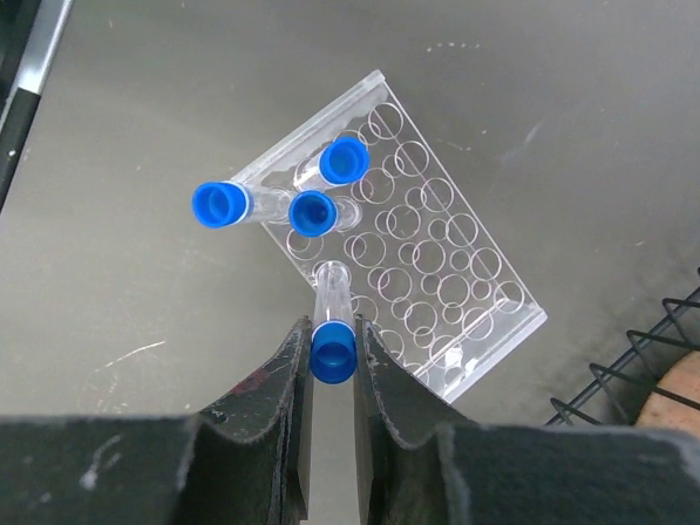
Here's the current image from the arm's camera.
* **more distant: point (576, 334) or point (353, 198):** Point (576, 334)
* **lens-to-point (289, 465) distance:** 3 in
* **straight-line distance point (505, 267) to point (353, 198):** 4 in
